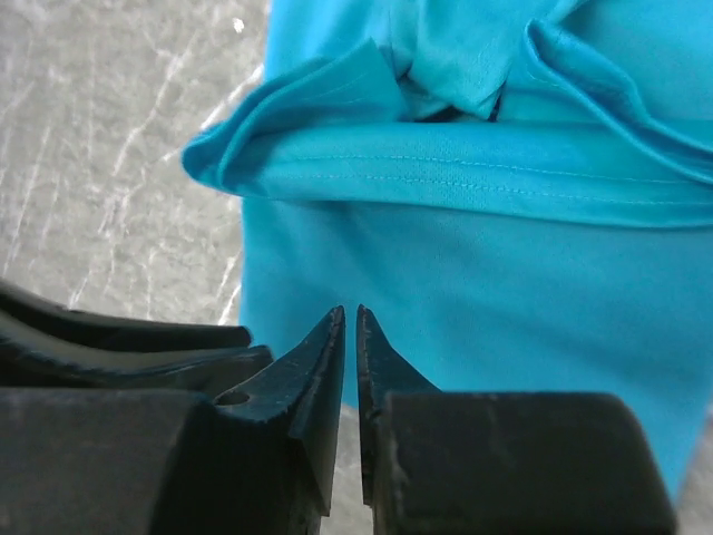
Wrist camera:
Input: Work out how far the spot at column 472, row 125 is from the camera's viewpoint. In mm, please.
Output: 168
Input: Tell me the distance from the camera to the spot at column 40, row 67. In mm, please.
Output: 357
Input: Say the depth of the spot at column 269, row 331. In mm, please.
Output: 247
